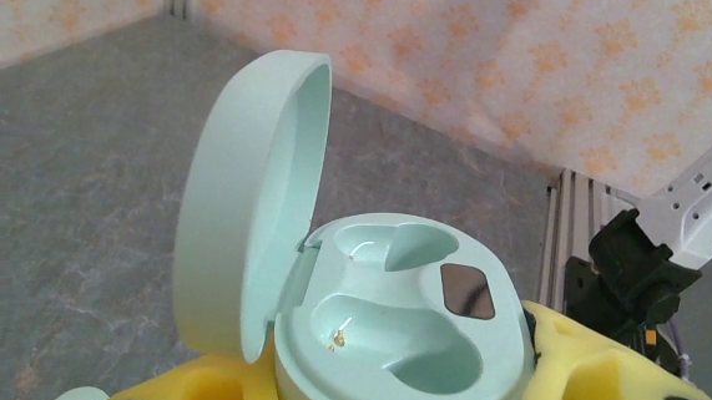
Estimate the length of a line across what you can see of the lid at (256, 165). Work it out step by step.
True size: about 4.4 cm
Endpoints: (214, 351), (283, 51)
Apparent size = sqrt((283 - 214)^2 + (351 - 51)^2) = 308 px
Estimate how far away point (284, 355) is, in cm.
6.6
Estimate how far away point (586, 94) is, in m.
0.730
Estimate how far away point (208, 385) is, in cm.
6.9
